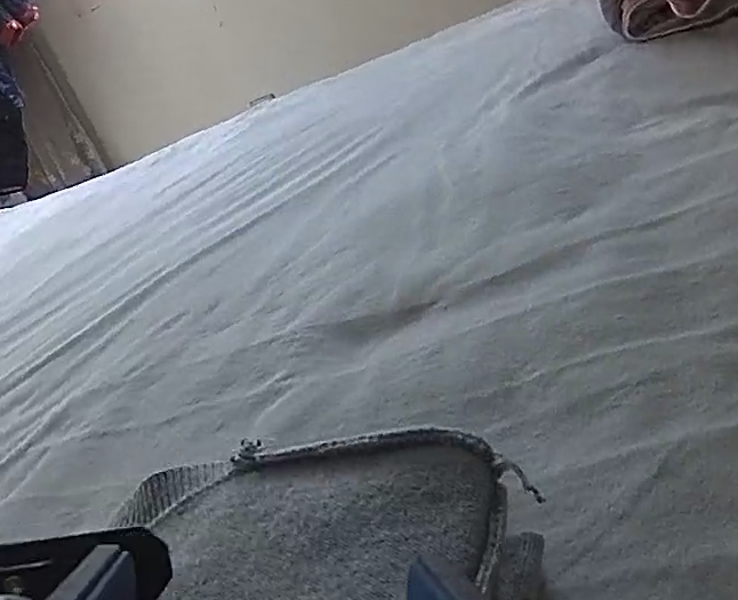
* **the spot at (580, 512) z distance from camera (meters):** 0.26
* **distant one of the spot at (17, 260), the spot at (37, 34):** spot at (37, 34)
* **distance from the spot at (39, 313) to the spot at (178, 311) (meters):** 0.28
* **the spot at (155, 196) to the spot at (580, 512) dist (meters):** 0.98
